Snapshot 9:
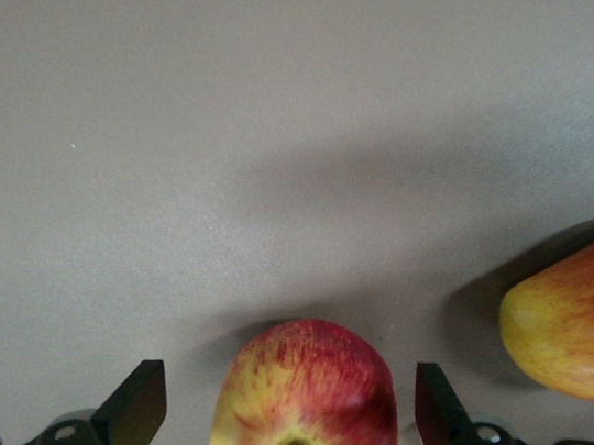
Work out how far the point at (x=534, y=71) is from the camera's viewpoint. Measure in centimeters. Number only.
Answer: 18.8
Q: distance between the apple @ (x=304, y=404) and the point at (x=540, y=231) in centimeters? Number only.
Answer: 13.3
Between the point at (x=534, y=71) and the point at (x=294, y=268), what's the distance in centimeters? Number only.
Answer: 14.3
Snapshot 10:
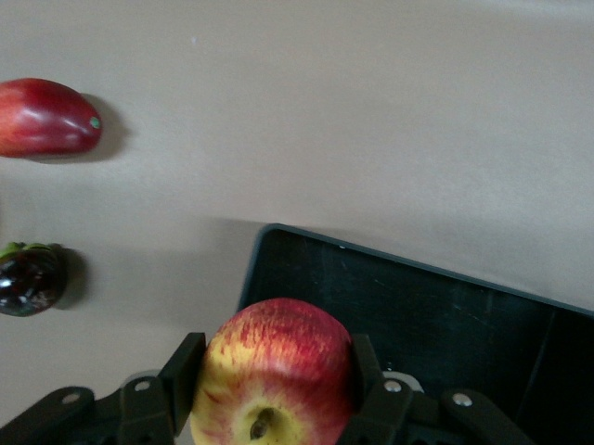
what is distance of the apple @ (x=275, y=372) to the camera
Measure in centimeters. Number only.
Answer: 12.9
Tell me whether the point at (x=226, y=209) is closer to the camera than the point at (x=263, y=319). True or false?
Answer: false
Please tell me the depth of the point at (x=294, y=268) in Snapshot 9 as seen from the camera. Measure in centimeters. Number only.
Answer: 20.1
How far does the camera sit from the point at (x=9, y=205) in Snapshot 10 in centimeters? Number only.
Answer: 34.5
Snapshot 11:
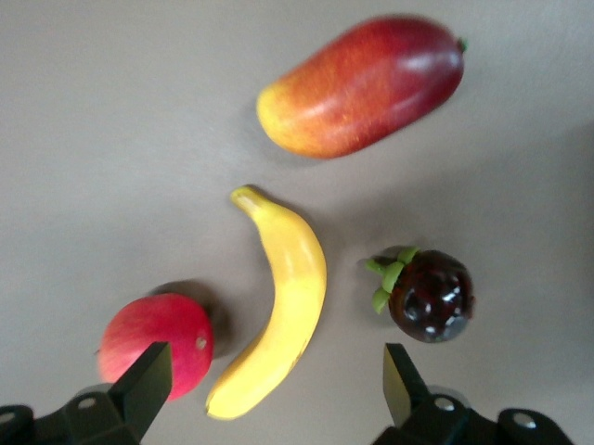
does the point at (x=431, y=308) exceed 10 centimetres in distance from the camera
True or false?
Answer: true
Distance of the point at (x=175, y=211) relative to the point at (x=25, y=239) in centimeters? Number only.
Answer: 13.0
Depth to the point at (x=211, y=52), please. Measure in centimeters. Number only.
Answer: 24.2
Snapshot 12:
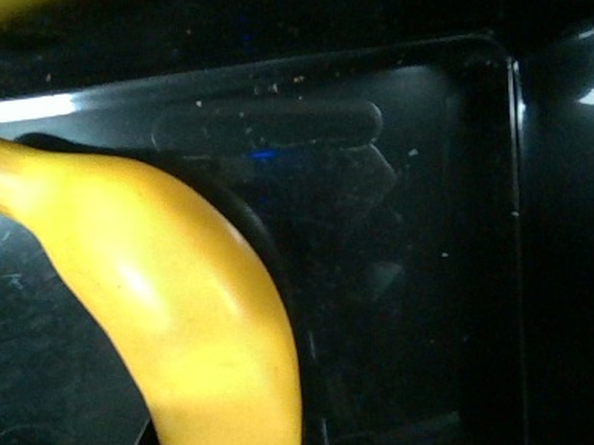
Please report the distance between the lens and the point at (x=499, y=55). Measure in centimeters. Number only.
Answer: 15.6
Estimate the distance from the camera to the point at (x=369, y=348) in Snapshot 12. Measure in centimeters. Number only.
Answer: 16.8
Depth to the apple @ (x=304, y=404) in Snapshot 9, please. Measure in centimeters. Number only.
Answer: 13.8
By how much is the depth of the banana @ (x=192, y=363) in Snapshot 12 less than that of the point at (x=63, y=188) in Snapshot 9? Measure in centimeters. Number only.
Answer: 8.2
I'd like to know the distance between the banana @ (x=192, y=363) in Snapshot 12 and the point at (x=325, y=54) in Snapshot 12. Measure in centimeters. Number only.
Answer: 8.4
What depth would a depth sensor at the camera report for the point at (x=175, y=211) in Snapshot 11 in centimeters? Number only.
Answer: 27.4
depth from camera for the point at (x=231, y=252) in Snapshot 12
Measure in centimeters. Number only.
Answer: 13.2
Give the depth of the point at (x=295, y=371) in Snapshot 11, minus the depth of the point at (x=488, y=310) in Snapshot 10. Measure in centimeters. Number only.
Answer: -5.9
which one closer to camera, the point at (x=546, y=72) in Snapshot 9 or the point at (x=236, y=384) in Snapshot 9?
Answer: point at (x=236, y=384) in Snapshot 9
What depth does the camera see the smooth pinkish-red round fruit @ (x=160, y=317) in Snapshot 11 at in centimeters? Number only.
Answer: 24.6
